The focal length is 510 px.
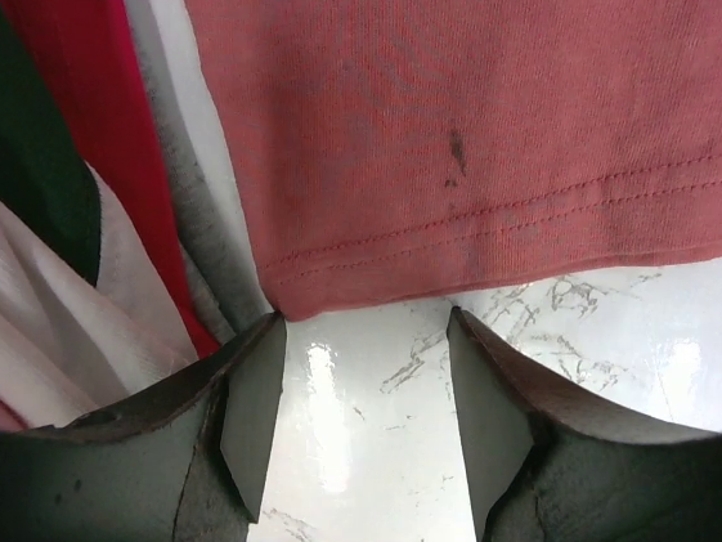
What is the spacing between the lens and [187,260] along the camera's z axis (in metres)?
0.136

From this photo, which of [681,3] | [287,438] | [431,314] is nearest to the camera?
[681,3]

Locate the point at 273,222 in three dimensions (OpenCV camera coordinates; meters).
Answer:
(-0.024, -0.013, 0.137)

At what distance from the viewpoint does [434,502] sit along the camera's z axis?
19.4cm

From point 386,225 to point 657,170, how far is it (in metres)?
0.069

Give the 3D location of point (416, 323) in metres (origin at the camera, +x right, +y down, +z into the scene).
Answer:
(0.017, 0.016, 0.153)

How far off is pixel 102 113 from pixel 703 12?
0.133 m

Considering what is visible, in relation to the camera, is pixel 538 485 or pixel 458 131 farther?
pixel 458 131

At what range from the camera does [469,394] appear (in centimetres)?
12.1

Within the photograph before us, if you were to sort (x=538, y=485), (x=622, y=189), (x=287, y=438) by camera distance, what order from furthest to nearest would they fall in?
(x=287, y=438) > (x=622, y=189) > (x=538, y=485)

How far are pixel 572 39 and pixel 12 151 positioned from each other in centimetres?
11.5

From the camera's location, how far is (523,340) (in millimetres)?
153

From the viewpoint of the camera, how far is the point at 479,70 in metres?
0.115

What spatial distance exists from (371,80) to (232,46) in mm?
33

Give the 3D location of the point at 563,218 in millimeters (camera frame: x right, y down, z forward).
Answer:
(53, -14, 132)

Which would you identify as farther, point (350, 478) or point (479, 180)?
point (350, 478)

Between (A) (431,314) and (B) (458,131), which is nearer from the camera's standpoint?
(B) (458,131)

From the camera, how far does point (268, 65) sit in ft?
0.383

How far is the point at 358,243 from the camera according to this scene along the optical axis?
5.45 inches

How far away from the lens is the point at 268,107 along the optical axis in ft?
0.400

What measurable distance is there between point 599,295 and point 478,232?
0.138ft

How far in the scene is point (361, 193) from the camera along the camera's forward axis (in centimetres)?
13.2

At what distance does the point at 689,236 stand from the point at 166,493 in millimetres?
135
